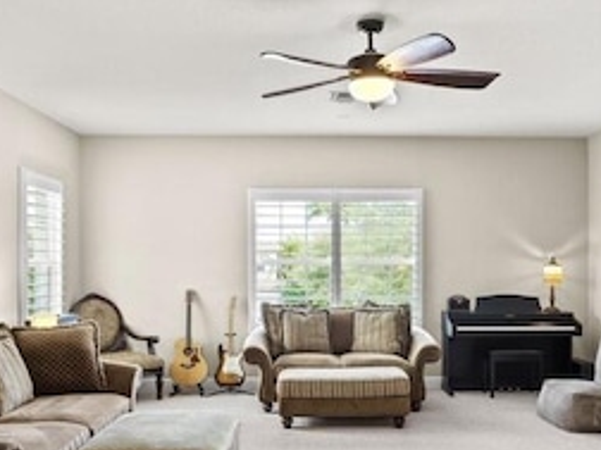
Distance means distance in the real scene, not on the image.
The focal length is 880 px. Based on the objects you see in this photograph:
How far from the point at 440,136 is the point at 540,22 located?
3802mm

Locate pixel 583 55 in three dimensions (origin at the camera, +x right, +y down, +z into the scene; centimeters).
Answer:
(165, -99, 514)

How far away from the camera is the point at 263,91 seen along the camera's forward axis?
617cm

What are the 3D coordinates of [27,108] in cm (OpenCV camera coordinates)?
(-204, -87, 671)

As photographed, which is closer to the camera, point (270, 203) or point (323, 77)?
point (323, 77)

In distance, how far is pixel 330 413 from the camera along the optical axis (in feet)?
20.8

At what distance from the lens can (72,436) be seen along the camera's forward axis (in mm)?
4316

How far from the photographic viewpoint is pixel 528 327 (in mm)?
7775

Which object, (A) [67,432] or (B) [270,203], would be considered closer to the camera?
(A) [67,432]

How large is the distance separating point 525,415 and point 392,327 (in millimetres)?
1354

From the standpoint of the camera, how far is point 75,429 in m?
4.41

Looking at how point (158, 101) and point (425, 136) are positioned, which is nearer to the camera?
point (158, 101)

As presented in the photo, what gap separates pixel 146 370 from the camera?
7408 mm

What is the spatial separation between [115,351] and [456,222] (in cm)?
336

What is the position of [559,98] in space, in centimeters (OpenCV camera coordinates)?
(189, -92, 641)

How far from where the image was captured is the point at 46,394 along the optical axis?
5.35 m

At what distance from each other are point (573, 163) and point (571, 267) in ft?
3.29

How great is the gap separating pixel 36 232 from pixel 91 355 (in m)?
1.81

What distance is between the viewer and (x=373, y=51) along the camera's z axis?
467cm

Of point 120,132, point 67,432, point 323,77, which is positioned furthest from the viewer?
point 120,132

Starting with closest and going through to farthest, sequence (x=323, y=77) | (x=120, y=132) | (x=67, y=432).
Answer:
(x=67, y=432), (x=323, y=77), (x=120, y=132)

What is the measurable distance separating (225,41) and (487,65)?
1637mm

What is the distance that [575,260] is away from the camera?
27.4ft
